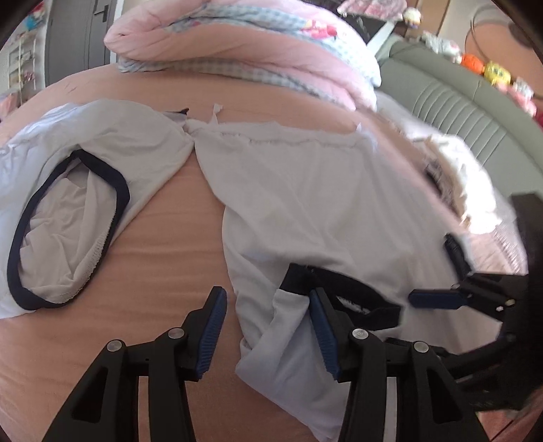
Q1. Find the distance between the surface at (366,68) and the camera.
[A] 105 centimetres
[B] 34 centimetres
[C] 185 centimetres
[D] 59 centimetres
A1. D

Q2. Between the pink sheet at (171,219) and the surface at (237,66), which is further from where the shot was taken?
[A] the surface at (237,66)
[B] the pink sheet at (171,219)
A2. A

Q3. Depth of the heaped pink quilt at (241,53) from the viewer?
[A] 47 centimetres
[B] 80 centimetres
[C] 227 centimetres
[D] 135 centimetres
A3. A

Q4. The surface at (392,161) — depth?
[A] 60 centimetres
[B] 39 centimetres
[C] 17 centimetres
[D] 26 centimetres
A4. B

